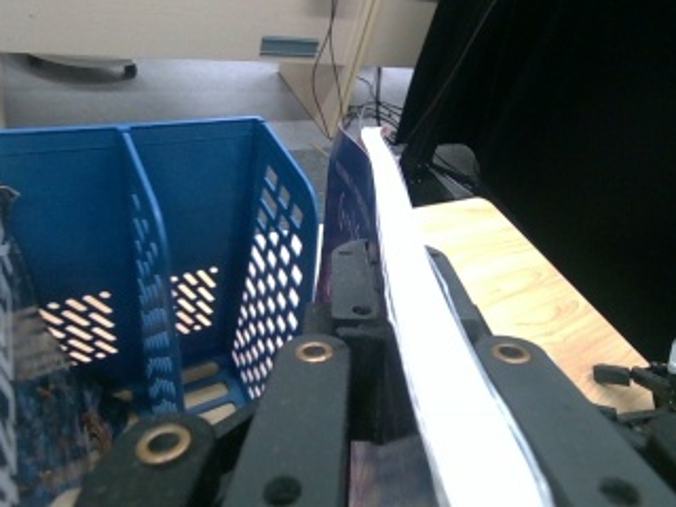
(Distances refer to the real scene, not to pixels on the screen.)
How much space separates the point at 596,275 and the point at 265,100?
1488 mm

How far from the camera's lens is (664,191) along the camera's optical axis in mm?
1223

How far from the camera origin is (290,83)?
215.4 centimetres

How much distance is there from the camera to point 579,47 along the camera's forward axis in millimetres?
1393

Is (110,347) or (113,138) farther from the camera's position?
(110,347)

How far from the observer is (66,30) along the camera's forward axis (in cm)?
124.6

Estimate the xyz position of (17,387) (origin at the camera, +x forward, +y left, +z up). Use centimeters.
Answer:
(21.3, 15.0, -6.3)

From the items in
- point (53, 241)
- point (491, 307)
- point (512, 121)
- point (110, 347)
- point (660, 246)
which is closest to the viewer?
point (53, 241)

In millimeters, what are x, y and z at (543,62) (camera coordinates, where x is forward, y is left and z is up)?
(1520, -688, 638)

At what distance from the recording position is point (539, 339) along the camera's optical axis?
0.610m

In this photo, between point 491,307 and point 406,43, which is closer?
point 491,307

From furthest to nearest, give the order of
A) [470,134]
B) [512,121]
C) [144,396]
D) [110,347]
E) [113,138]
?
[470,134] > [512,121] > [144,396] > [110,347] > [113,138]

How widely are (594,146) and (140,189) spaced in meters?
1.484

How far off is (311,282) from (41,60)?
200.0 centimetres

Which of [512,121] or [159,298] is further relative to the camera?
[512,121]

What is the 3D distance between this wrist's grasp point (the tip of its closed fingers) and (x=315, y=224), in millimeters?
145

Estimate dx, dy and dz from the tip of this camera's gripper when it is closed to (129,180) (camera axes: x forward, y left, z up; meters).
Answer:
(0.139, 0.125, 0.048)

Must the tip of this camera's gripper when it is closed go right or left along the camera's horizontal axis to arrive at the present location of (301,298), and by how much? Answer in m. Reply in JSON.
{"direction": "left", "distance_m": 0.033}

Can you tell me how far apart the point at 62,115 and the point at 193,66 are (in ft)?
2.181

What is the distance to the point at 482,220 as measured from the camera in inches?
30.16

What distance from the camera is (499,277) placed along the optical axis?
0.677 meters

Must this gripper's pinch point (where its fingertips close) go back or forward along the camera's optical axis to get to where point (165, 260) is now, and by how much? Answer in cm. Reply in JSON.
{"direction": "forward", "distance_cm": 10.0}

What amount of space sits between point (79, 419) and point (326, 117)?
1.744 m

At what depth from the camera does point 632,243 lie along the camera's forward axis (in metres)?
1.320

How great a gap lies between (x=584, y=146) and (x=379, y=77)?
2.989 ft

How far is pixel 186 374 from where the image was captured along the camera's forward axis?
446 millimetres

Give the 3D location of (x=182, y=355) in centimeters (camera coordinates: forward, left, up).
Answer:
(43.8, 14.8, -9.8)
